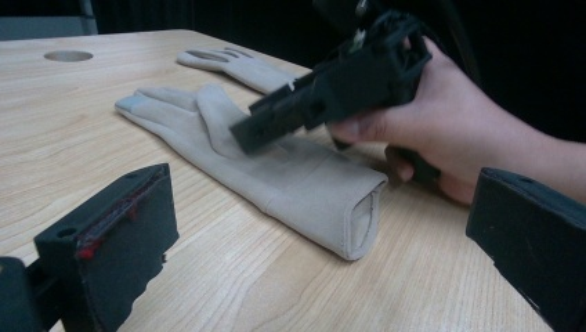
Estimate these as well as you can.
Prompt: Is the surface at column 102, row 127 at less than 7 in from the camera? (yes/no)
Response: no

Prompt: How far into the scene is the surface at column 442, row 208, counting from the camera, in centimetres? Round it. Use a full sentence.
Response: The surface at column 442, row 208 appears at a camera distance of 22 cm.

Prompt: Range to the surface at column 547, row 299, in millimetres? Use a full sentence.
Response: From the viewpoint of this photo, the surface at column 547, row 299 is 65 mm away.

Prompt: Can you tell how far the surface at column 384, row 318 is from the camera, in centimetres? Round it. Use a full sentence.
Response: In camera coordinates, the surface at column 384, row 318 has a depth of 14 cm.

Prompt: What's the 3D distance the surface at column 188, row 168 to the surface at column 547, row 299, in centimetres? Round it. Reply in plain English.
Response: Straight-line distance, the surface at column 188, row 168 to the surface at column 547, row 299: 20 cm.

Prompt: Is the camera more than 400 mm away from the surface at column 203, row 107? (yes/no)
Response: no

